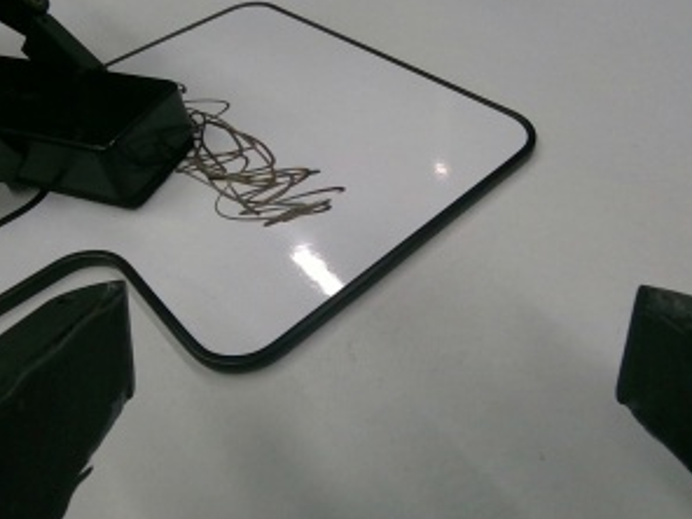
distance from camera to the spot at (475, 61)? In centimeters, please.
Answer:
25.3 centimeters
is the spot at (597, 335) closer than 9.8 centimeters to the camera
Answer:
nope
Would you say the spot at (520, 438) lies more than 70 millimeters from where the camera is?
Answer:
yep
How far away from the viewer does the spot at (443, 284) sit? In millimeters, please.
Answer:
168 millimeters
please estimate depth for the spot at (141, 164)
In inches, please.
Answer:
7.5 inches
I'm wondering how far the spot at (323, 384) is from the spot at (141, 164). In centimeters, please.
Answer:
11.0 centimeters
